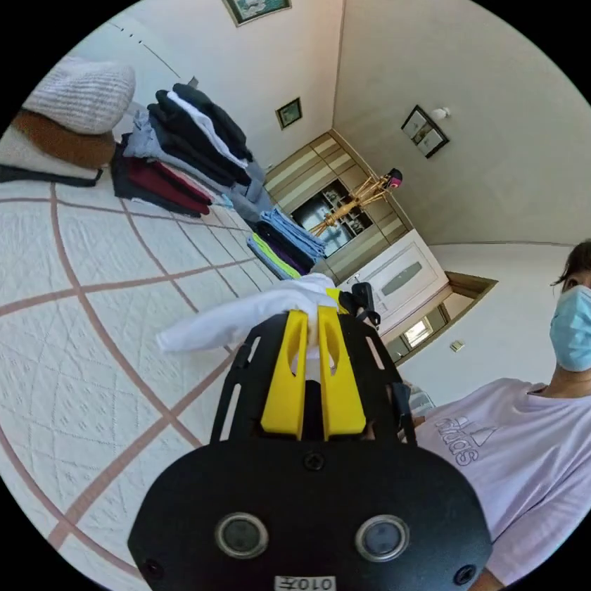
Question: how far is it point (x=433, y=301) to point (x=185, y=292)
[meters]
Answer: 3.09 m

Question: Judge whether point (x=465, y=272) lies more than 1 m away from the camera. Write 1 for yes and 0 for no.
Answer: 1

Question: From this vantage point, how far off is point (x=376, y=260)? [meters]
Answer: 2.59 m

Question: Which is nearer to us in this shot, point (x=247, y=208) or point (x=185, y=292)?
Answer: point (x=185, y=292)

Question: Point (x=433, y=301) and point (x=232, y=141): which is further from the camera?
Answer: point (x=433, y=301)

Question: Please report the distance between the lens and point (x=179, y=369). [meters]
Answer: 0.26 m

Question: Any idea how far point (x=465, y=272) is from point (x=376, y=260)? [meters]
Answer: 1.28 m

